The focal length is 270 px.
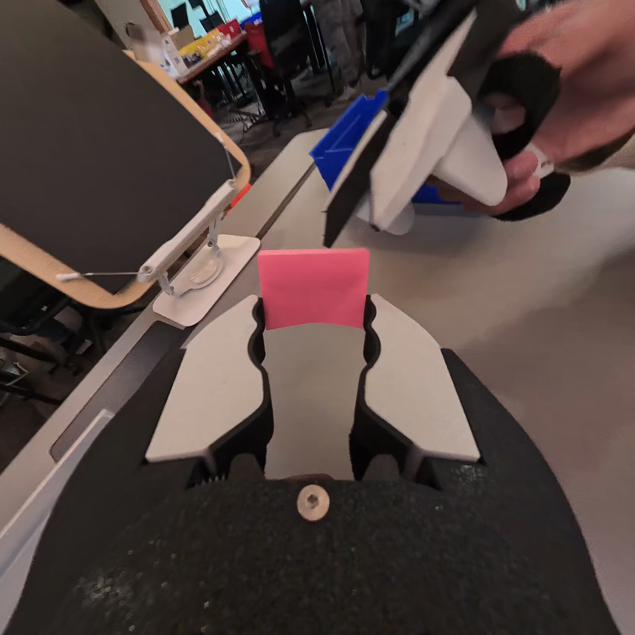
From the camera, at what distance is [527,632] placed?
0.04m

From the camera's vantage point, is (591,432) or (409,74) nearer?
(409,74)

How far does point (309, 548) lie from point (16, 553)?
385mm

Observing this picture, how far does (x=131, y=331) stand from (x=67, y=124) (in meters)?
0.34

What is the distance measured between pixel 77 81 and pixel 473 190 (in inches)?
20.52

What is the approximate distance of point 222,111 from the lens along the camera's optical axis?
4491 millimetres

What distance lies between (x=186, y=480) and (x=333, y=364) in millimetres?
280

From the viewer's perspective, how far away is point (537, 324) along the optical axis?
0.899 feet

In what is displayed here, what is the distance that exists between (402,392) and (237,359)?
0.05m

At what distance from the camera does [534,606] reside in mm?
38

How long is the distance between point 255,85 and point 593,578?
153.64 inches

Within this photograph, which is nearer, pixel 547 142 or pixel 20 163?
pixel 547 142

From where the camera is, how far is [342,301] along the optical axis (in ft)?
0.42

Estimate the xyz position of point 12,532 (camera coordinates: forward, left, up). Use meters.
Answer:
(0.239, 0.274, -0.193)

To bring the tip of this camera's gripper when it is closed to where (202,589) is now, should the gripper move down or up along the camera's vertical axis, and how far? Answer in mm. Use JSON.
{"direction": "down", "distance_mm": 50}

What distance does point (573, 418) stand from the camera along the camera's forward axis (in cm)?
22.2

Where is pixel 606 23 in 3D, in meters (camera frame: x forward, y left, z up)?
(0.115, -0.125, 0.127)

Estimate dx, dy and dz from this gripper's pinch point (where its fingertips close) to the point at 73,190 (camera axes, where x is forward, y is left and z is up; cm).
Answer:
(18.9, 30.3, 14.8)

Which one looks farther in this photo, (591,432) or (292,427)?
(292,427)

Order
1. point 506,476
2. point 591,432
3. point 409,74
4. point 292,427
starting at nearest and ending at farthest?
point 506,476, point 409,74, point 591,432, point 292,427

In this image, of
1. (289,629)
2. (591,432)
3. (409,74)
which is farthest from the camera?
(591,432)

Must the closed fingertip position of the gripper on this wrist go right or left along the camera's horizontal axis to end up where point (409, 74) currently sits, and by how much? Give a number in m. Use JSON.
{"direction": "right", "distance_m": 0.052}

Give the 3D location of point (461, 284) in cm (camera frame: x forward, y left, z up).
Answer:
(33.0, -17.9, 4.0)

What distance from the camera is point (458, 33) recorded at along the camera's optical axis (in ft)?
0.36

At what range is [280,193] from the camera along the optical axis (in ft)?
2.11

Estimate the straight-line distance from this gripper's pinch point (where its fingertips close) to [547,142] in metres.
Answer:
0.17

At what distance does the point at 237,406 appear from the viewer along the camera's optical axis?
71 mm
